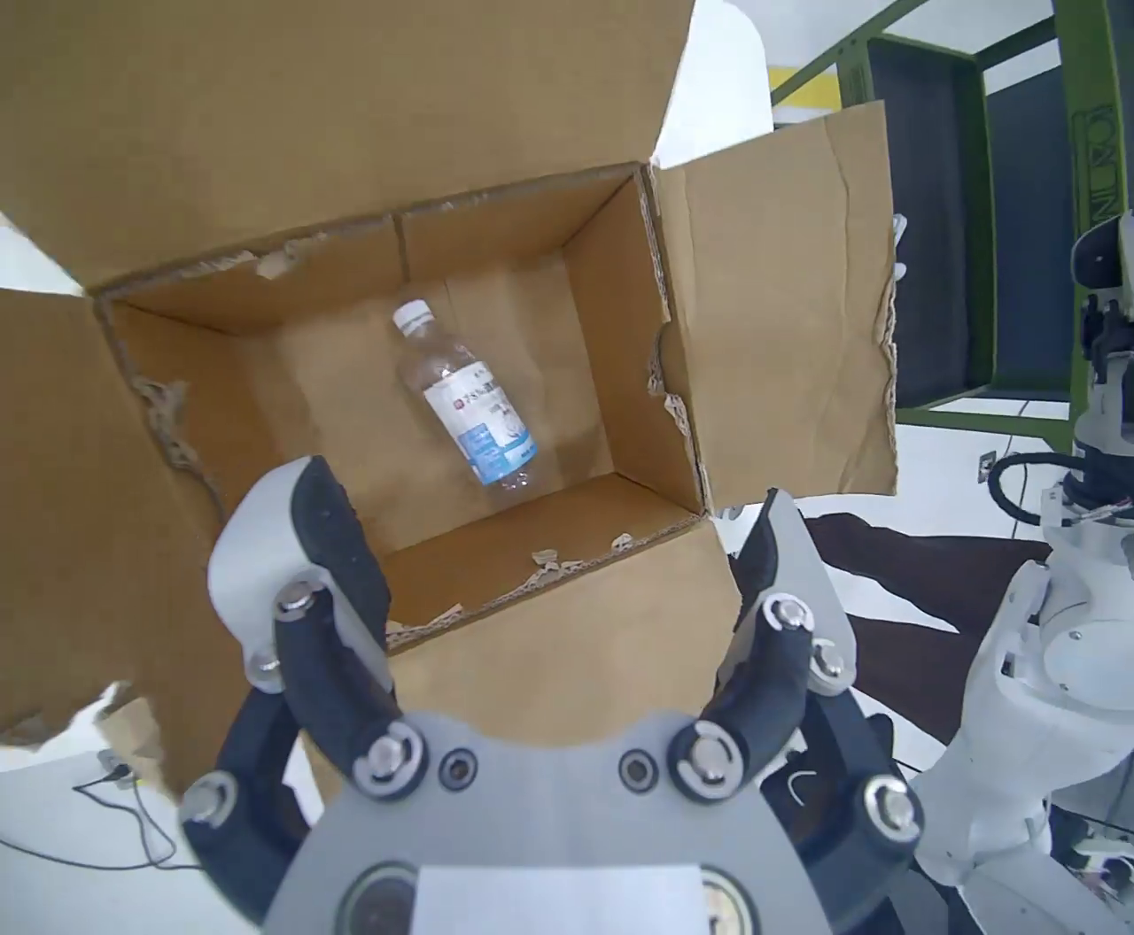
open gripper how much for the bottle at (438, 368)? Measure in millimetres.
56 mm
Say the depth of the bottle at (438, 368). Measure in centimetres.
33.9 cm
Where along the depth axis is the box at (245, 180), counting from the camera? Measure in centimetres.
17.2 cm
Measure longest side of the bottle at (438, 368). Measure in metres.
0.189 m
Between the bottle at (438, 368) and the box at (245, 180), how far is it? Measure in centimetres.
17.7 cm
